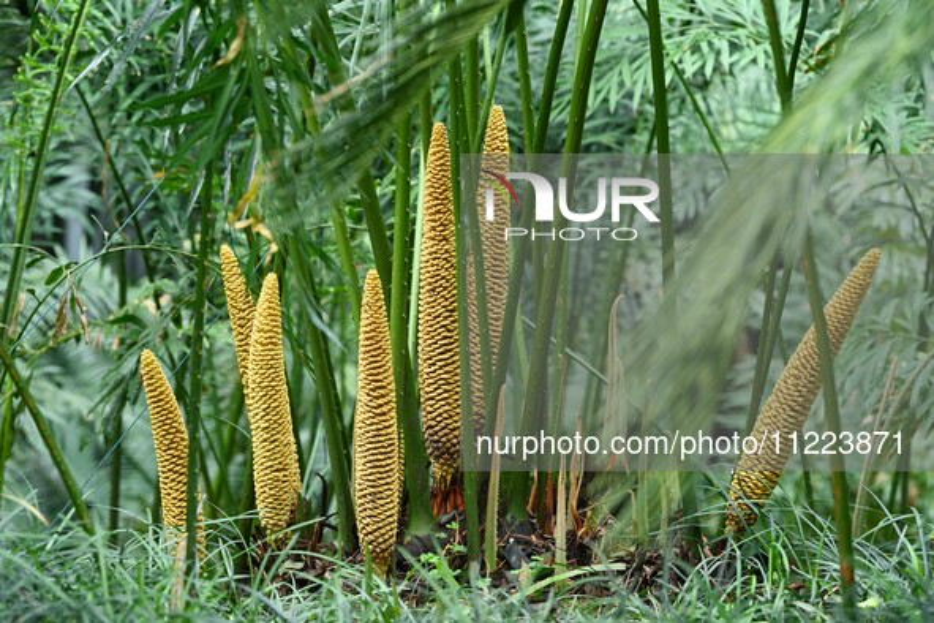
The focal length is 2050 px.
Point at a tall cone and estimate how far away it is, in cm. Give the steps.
Position in the image: (438, 317)
Opposite edges: (435, 124), (441, 490)
Span in pixels = √((441 - 435)² + (490 - 124)²) = 366 px
True span ≈ 37.0 cm
Distance = focal length × true span / span in pixels = 2050 × 37.0 / 366 = 207.2 cm
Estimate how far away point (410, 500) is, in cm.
208.2
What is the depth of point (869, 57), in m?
1.523
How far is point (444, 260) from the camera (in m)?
2.053
